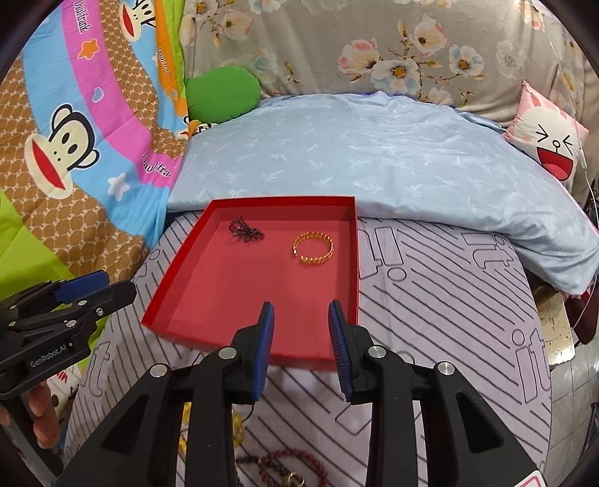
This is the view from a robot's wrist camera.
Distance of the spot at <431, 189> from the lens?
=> 356 mm
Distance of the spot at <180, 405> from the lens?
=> 62 mm
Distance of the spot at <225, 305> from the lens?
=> 285 mm
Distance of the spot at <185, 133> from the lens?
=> 599 mm
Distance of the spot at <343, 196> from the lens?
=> 334 mm
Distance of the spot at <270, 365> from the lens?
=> 226 mm
